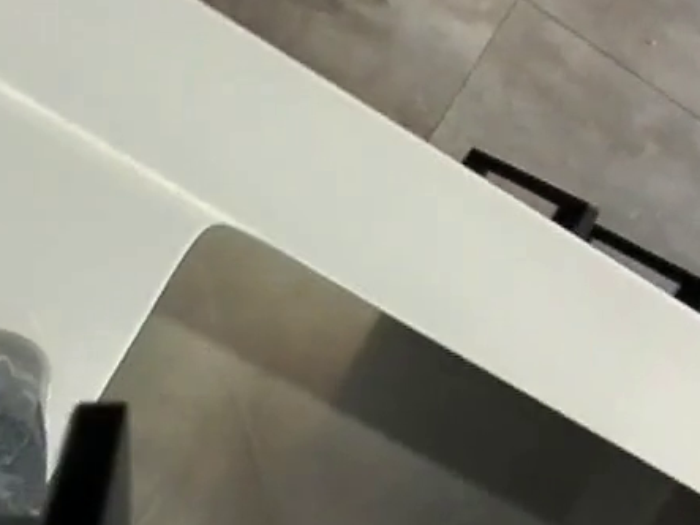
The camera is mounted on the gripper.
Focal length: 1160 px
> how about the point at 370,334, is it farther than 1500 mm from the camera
no
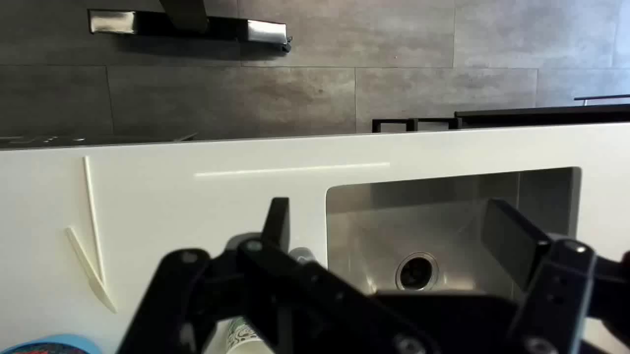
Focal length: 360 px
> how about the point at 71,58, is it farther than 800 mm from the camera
yes
